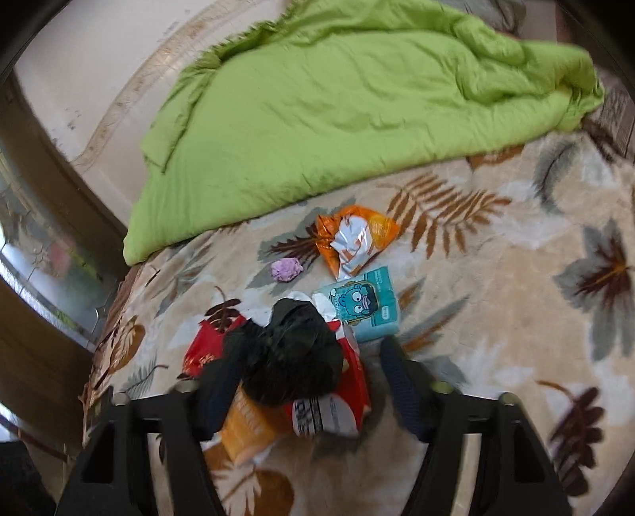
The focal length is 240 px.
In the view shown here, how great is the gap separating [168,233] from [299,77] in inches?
16.75

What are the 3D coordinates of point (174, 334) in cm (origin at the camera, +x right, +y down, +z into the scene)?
(-19.1, 8.2, 29.1)

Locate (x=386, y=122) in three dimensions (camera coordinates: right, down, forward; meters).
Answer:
(0.115, -0.239, 0.317)

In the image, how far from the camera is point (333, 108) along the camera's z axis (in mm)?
346

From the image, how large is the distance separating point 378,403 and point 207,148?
19.51 inches

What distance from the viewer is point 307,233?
32.3cm

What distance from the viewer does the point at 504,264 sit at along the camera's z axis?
152 millimetres

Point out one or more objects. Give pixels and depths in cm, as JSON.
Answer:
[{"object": "small purple wad", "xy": [287, 270], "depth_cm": 26.8}, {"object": "orange foil wrapper", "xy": [353, 238], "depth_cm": 20.4}, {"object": "crumpled black bag", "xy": [294, 357], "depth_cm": 11.2}, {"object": "teal tissue pack", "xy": [365, 306], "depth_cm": 19.1}, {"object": "red-and-white packet", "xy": [337, 409], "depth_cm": 13.8}]

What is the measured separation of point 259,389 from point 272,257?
0.226 meters

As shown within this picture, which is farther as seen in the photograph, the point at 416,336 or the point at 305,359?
the point at 416,336

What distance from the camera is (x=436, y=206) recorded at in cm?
24.5

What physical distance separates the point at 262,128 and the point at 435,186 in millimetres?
310

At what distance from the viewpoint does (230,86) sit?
38.3 centimetres

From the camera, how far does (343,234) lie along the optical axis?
203 millimetres

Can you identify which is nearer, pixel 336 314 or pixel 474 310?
pixel 474 310

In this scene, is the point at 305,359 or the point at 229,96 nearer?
the point at 305,359

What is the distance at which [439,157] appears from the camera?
0.915 ft

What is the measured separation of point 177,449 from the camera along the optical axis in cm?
4.6
